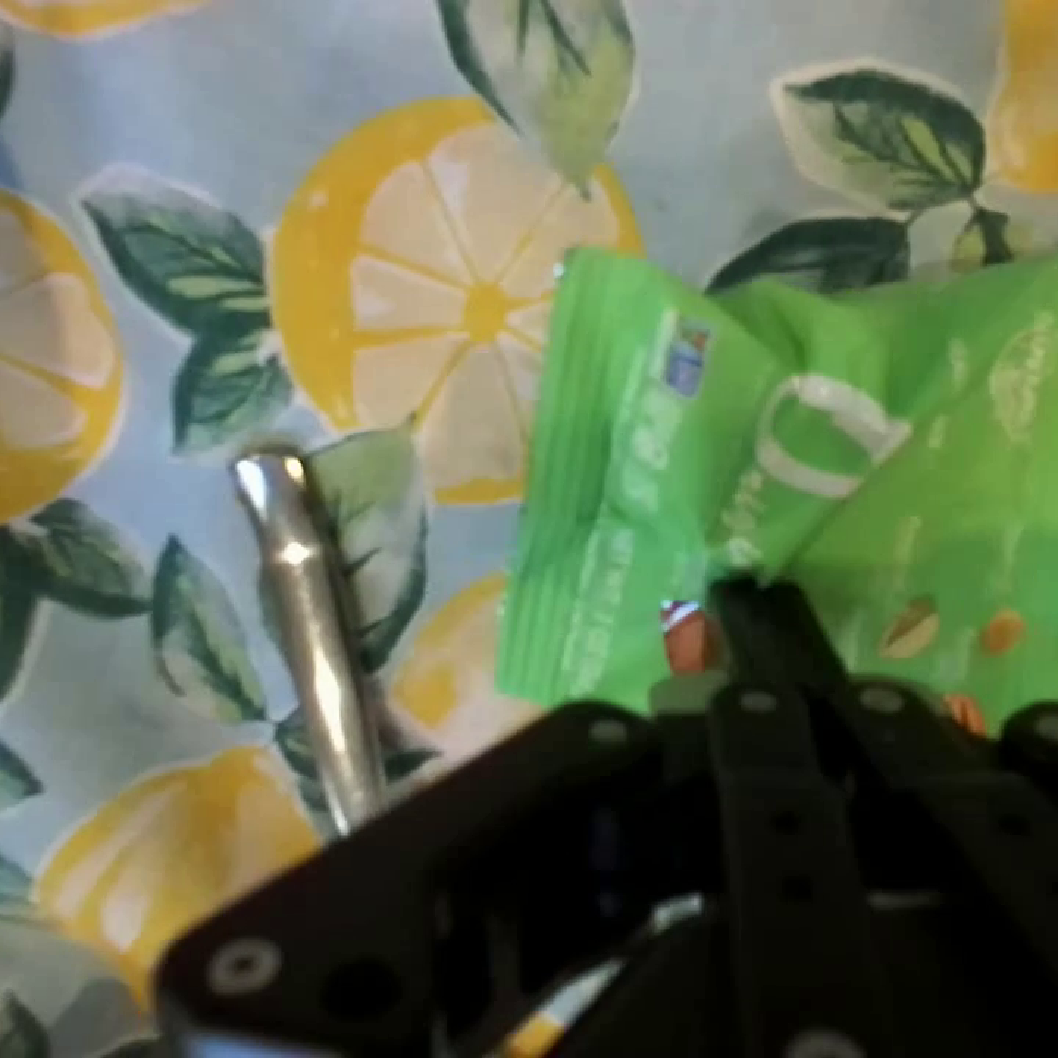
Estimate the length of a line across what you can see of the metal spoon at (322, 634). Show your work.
True span ~ 1.7 cm
Opposite edges: (278, 646), (357, 625)
Span in the image = sqrt((357 - 278)**2 + (646 - 625)**2) = 82 px
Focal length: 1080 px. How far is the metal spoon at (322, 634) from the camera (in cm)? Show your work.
Depth = focal length * true span / span in the image = 1080 * 1.7 / 82 = 22.4 cm
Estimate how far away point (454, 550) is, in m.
0.223
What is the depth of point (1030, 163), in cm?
18.9
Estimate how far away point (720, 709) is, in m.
0.126
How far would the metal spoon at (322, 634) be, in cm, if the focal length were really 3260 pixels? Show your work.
Depth = focal length * true span / span in the image = 3260 * 1.7 / 82 = 67.6 cm
